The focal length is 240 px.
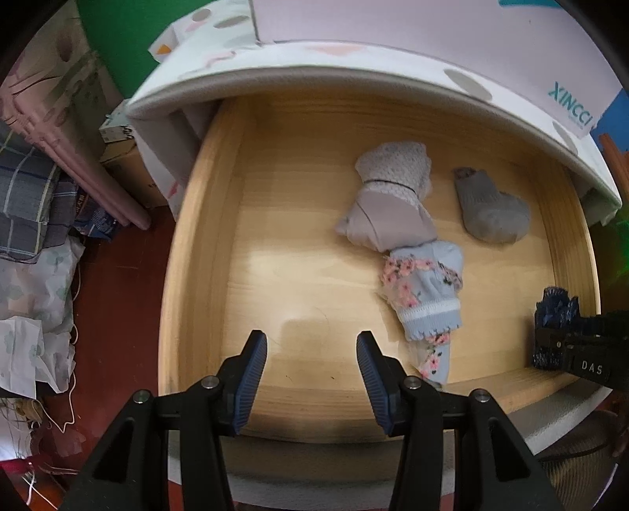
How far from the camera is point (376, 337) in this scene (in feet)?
0.646

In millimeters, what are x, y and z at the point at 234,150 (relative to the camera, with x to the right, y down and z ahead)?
(-70, -110, 192)

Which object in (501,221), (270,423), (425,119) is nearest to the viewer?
(270,423)

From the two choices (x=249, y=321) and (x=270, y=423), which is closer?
(x=270, y=423)

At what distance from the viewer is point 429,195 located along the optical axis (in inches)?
8.97

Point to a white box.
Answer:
(432, 35)

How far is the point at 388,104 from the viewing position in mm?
210

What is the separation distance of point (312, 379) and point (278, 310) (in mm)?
66

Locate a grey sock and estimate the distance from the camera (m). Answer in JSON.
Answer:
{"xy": [490, 212], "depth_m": 0.185}

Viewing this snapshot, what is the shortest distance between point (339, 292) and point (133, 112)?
0.696ft

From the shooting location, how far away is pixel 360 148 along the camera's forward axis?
9.53 inches

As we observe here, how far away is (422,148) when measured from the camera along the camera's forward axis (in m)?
0.189

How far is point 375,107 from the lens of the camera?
0.218 metres

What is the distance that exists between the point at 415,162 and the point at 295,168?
12.2 cm

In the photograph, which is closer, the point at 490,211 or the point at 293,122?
the point at 490,211

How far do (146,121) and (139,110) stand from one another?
1.3 centimetres

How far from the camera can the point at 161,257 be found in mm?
570

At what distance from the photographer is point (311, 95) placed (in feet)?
0.678

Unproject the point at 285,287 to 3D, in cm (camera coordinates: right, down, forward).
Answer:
(-2.2, 1.4, 20.8)
